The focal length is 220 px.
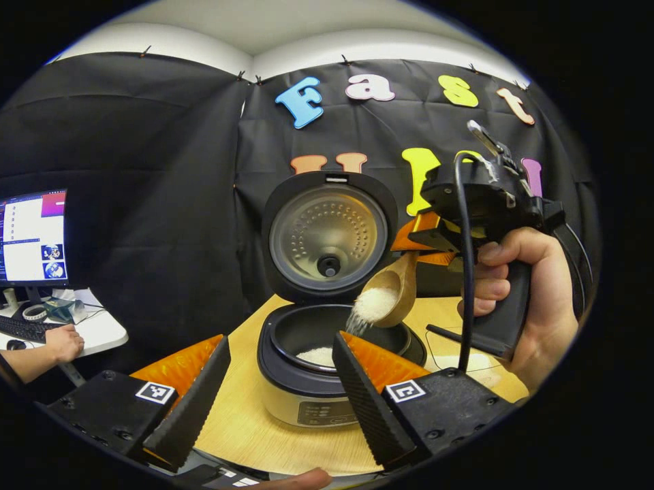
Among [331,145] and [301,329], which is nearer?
[301,329]

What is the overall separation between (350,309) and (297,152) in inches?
30.03

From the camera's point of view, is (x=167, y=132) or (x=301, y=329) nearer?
(x=301, y=329)

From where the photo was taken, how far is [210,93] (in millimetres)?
674

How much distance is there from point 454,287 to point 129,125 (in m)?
1.42

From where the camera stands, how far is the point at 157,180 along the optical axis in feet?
1.95

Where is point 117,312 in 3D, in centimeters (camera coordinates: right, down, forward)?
(-76.3, 29.6, 48.2)

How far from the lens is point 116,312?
0.48 meters

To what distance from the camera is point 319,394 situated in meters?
0.16

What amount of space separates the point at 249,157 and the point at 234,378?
3.071 ft

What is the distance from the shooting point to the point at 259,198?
84.3cm

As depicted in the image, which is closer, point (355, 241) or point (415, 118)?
point (355, 241)

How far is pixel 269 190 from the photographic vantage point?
843 millimetres

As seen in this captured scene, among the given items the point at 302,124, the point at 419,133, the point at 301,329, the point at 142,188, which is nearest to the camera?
the point at 301,329

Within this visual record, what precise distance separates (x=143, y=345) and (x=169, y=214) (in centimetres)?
64.5

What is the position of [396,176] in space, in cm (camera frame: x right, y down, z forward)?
(26.3, -27.7, 72.6)

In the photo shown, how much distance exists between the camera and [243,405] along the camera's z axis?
0.723ft

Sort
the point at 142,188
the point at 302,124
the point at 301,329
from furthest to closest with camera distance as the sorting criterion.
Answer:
the point at 302,124
the point at 142,188
the point at 301,329

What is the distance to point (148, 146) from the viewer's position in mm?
524

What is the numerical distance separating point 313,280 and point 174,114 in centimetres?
92.2

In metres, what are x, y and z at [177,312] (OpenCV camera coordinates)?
(-0.598, 0.324, 0.690)

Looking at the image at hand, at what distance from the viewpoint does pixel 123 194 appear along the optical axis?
1.600 feet

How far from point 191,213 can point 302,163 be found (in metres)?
0.51
